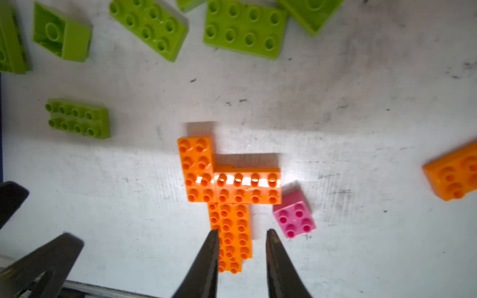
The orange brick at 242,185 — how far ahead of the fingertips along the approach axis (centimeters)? Roughly 6.2 cm ahead of the tips.
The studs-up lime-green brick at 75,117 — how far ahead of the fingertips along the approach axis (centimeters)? Roughly 10.6 cm ahead of the tips.
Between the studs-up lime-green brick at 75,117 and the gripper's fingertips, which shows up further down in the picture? In the picture, the gripper's fingertips appear further down.
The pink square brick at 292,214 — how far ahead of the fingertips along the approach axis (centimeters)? Roughly 5.4 cm ahead of the tips.
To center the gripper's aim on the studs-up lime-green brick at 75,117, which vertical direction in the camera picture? Move the hand up.
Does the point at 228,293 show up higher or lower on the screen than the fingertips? The point at 228,293 is lower in the image.
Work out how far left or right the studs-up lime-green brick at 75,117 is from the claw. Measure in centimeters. Looks like 17.8 cm to the left.
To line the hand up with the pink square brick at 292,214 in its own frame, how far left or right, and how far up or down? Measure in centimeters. Move 4.7 cm to the right and 3.9 cm down.
